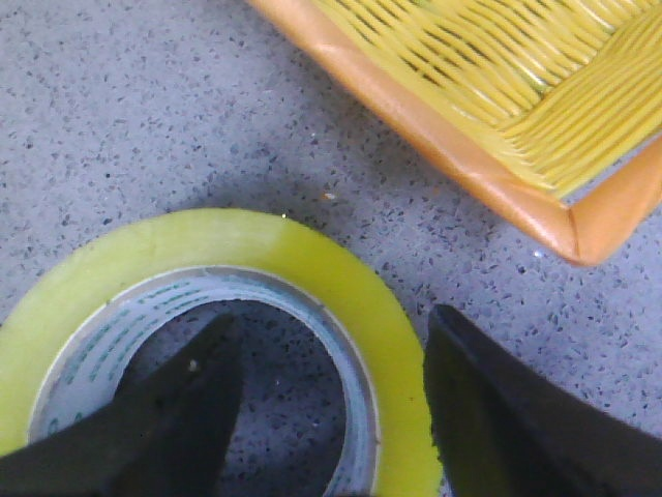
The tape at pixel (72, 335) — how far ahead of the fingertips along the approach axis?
7 millimeters
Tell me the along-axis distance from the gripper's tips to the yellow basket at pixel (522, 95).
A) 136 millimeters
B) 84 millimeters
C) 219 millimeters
B)
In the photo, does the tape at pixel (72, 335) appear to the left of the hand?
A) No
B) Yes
B)
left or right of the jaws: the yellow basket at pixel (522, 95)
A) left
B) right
B)
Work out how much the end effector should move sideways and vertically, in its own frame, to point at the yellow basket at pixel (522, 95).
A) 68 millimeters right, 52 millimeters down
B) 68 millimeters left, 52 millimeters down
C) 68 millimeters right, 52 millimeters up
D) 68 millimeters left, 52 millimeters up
C)
